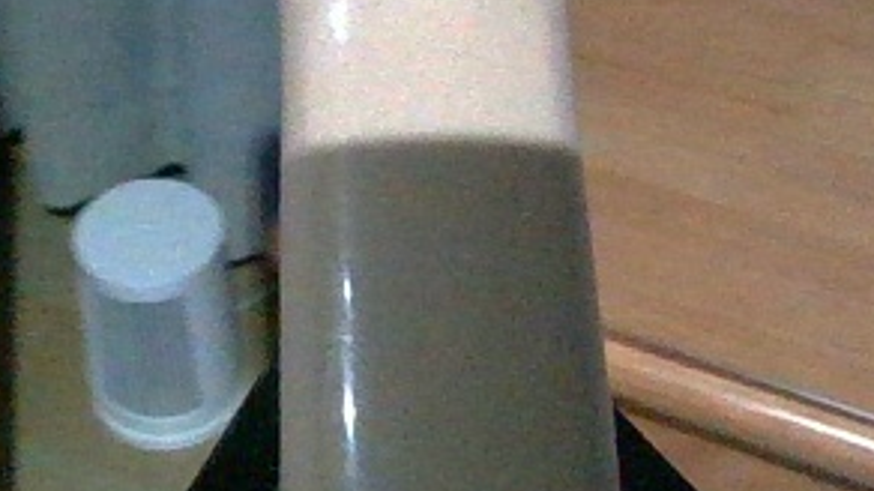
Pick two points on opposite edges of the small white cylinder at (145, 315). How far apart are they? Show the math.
True span ≈ 8.3 cm
Edges: (83, 324), (234, 303)
Span in pixels = √((234 - 83)² + (324 - 303)²) = 152 px
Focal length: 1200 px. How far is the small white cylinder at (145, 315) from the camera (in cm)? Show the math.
Distance from the camera = focal length · true span / span in pixels = 1200 · 8.3 / 152 = 65.5 cm
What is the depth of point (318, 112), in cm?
8.6
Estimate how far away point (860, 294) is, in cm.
41.2
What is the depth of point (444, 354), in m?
0.076
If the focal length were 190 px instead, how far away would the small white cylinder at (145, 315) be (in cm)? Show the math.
Distance from the camera = focal length · true span / span in pixels = 190 · 8.3 / 152 = 10.4 cm
